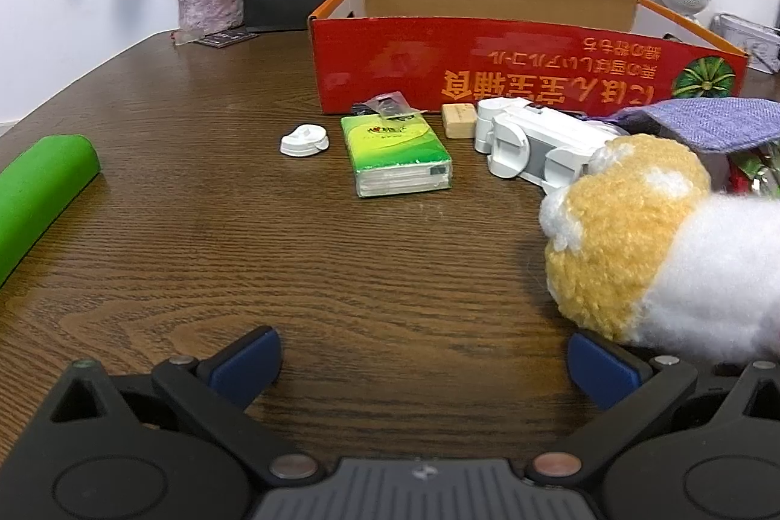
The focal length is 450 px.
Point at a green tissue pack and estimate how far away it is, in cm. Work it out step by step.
Position in the image: (397, 154)
Edges: (350, 157), (444, 148)
Size in pixels = sqrt((444 - 350)^2 + (157 - 148)^2) = 94 px
Actual size: about 4.8 cm
Distance from the camera = focal length * actual size / size in pixels = 450 * 4.8 / 94 = 23.0 cm
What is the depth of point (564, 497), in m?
0.052
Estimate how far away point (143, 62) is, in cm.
45.9
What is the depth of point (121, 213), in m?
0.215
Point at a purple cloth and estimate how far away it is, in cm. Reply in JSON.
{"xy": [706, 124], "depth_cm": 19.2}
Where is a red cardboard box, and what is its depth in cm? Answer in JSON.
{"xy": [441, 42], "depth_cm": 26.8}
